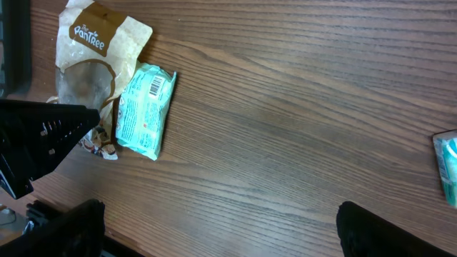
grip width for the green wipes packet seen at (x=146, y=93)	6.9 cm.
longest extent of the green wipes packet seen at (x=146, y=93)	12.4 cm.
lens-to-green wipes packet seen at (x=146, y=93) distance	30.9 cm.
